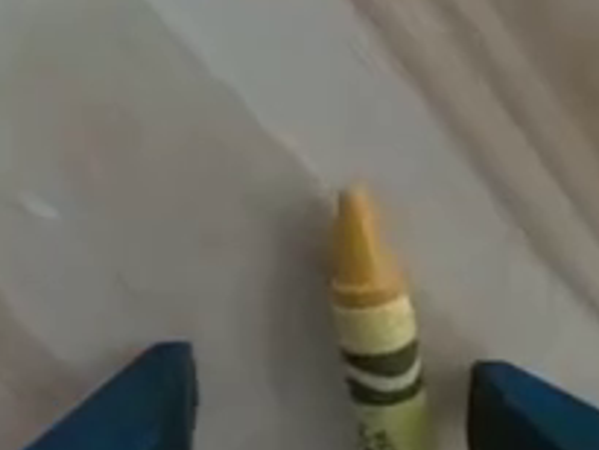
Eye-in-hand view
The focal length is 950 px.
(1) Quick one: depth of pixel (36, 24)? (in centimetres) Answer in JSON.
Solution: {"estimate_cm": 10}
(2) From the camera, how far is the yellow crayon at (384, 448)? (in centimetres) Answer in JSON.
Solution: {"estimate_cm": 11}
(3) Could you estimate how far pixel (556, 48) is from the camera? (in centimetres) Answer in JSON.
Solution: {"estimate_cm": 10}
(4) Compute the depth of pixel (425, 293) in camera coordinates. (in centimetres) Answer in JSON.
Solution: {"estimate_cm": 11}
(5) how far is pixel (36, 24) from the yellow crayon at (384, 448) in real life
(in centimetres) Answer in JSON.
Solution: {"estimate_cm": 6}
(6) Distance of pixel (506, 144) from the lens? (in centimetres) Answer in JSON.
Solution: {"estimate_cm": 10}
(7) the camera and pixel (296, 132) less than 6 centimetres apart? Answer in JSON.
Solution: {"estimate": false}
